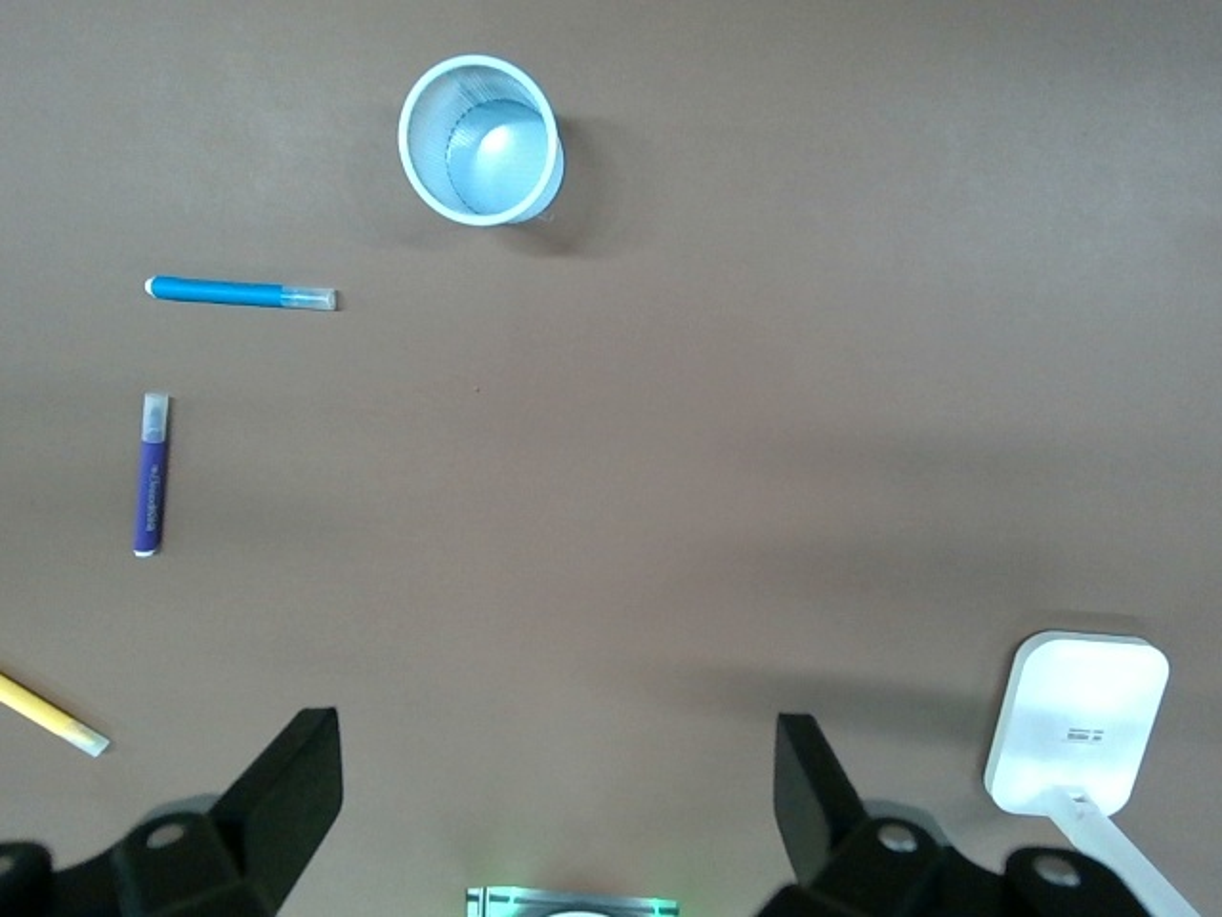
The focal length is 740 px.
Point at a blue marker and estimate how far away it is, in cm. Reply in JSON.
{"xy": [163, 287], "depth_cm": 52.3}
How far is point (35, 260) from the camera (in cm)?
52.8
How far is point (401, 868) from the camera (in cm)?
66.8
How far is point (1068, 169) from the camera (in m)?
0.500
